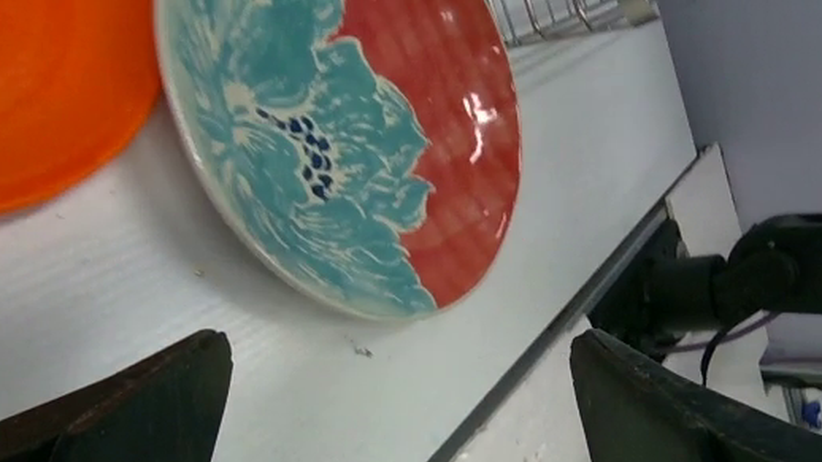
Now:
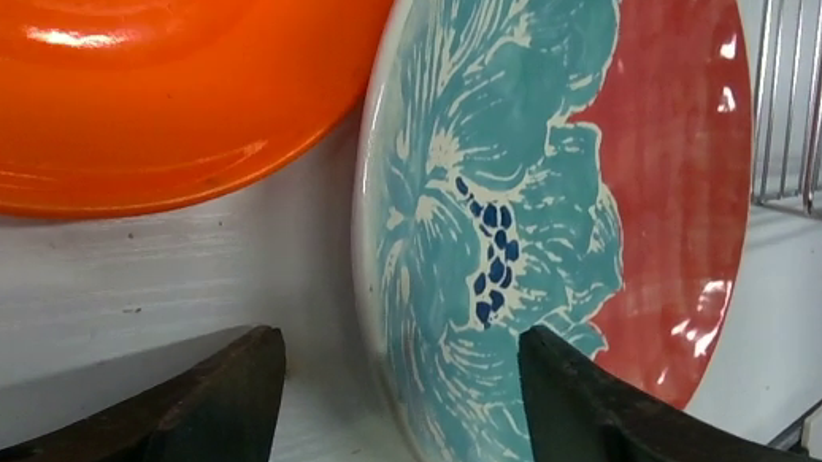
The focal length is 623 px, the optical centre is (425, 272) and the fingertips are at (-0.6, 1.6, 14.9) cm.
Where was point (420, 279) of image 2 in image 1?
[256, 180]
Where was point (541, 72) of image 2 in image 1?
[290, 16]
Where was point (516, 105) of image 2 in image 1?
[280, 45]
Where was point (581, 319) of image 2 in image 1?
[403, 175]
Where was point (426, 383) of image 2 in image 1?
[289, 243]
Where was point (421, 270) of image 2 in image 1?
[255, 175]
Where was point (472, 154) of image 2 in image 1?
[260, 89]
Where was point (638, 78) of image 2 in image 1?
out of view
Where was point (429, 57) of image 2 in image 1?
[196, 39]
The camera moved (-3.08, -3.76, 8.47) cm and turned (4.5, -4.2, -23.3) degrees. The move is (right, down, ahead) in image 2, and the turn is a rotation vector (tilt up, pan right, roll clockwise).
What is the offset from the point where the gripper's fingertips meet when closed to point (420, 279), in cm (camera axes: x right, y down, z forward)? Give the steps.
Match in image 1: (256, 180)
Lens distortion: small
With the camera's turn undone = (256, 180) rotated by (-4.5, 4.2, 23.3) degrees = (344, 181)
Shift in y = 181 - 279 = -98 px
Pixels from centre = 181 - 272 = -91 px
Depth = (focal length × move down - pixels from centre × move ahead) / shift = (623 × (-3.76) - (-91) × 8.47) / (-98) = (-2342.48 - (-770.77)) / (-98) = -1571.71 / (-98) = 16.0 cm
Right of the camera = (x - centre x) × depth / focal length = (420 - 425) × 16.0 / 623 = -0.1 cm
Down from the camera = (y - centre y) × depth / focal length = (279 - 272) × 16.0 / 623 = 0.2 cm
Offset = (right, down, depth) - fingertips = (-0.1, 0.2, 16.0) - (-0.6, 1.6, 14.9) = (0.5, -1.4, 1.1) cm
Is that point where the fingertips would close? no
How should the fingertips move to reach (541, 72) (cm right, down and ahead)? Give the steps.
Match in image 1: (290, 16)
Lens distortion: small
With the camera's turn undone = (290, 16) rotated by (-4.5, 4.2, 23.3) degrees = (437, 50)
Shift in x = 437 - 541 = -104 px
Pixels from centre = 437 - 425 = 12 px
Depth = (focal length × move right - pixels from centre × move ahead) / shift = (623 × (-3.08) - 12 × 8.47) / (-104) = (-1918.84 - 101.64) / (-104) = -2020.48 / (-104) = 19.4 cm
Right of the camera = (x - centre x) × depth / focal length = (541 - 425) × 19.4 / 623 = 3.6 cm
Down from the camera = (y - centre y) × depth / focal length = (72 - 272) × 19.4 / 623 = -6.2 cm
Offset = (right, down, depth) - fingertips = (3.6, -6.2, 19.4) - (-0.6, 1.6, 14.9) = (4.2, -7.8, 4.5) cm
Is that point where the fingertips would close? no
